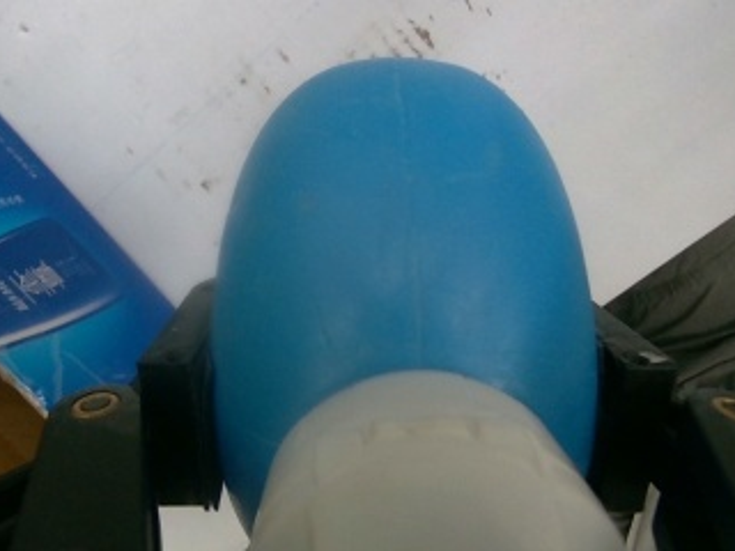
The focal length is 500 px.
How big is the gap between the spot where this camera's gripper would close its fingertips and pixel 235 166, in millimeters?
266

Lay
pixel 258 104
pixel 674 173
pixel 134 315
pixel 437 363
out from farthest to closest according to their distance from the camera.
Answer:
pixel 674 173 > pixel 258 104 > pixel 134 315 > pixel 437 363

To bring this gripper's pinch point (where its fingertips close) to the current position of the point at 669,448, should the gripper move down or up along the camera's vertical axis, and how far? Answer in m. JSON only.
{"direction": "down", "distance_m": 0.018}

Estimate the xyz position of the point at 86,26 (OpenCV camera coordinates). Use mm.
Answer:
(-188, -167, 317)

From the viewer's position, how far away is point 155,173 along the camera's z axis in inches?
13.57

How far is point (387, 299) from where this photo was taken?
0.233 ft

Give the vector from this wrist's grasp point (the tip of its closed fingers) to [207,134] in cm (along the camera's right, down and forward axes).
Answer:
(-11.3, -10.6, 22.7)

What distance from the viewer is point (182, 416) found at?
72 millimetres

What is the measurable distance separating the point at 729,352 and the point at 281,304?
584 mm

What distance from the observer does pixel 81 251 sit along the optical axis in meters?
0.306

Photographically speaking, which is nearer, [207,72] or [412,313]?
[412,313]

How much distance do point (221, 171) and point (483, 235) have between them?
30.7cm

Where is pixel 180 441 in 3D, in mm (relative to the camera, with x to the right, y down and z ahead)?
(-28, 25, 73)

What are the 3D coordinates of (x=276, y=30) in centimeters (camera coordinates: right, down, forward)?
(-6.1, -16.3, 32.8)

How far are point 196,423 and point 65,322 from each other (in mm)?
225

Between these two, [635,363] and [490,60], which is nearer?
[635,363]

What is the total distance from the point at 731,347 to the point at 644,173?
0.265 meters

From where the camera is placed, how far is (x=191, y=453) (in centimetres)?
7.3

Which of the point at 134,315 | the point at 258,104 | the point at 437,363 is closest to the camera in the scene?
the point at 437,363

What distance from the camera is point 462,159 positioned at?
0.078 m

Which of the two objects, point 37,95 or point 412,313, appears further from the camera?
point 37,95

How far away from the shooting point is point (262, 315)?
0.243ft

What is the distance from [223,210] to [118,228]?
0.080 m

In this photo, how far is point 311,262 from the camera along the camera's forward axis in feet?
0.241

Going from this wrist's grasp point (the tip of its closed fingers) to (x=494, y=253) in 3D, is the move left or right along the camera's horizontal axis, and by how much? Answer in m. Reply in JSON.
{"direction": "right", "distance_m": 0.018}

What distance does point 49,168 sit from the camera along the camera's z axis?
336mm
